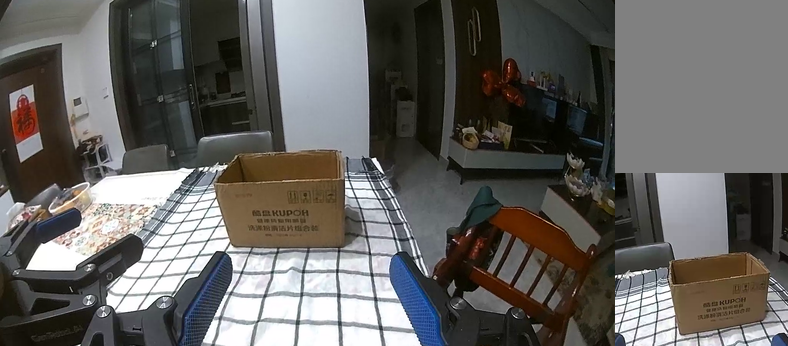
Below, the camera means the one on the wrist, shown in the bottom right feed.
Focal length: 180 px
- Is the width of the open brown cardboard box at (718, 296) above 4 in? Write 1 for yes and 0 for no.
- 1
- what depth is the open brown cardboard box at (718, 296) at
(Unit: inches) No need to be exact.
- 16 in.
